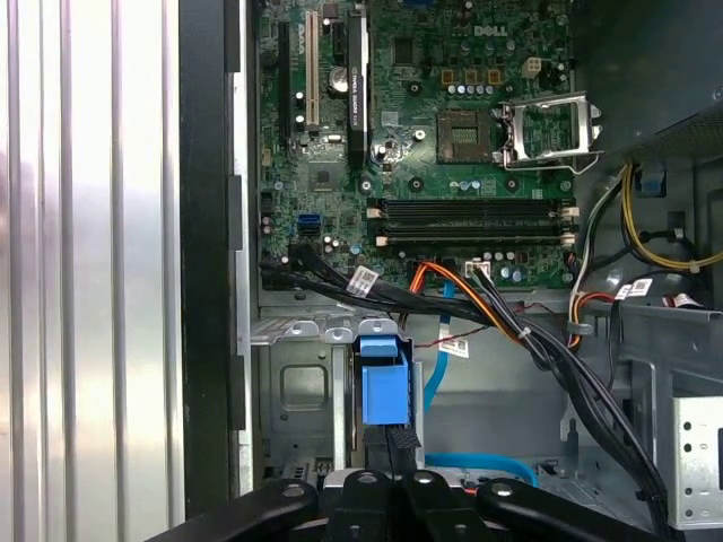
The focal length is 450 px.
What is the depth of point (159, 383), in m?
0.355
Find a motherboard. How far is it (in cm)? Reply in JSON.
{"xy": [388, 174], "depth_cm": 34.5}
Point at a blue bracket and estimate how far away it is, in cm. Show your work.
Position in the image: (385, 378)
Edges: (383, 337), (387, 424)
Span in pixels = √((387 - 383)² + (424 - 337)²) = 87 px
Actual span ≈ 4.0 cm
Depth = focal length × actual span / span in pixels = 450 × 4.0 / 87 = 20.7 cm
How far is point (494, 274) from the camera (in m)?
0.345
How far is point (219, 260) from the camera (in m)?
0.184
